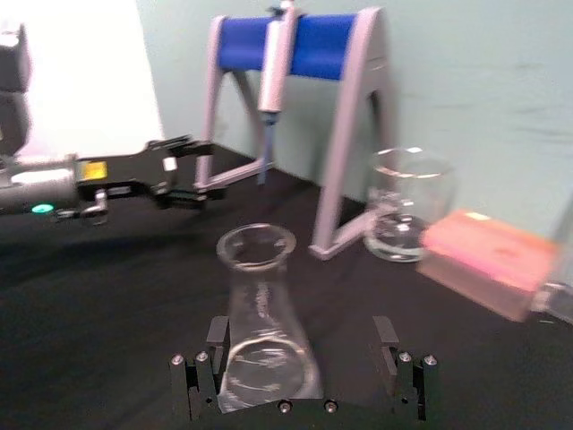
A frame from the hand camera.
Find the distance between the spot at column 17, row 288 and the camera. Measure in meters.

0.411 m.

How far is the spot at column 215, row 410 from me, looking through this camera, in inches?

That's 4.8 in.

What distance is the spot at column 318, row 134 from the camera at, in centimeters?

Roughly 59.6 cm from the viewpoint.

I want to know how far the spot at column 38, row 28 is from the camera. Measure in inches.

32.2 in.

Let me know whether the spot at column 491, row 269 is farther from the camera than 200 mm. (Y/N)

Y

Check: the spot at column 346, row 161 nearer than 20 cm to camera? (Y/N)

N

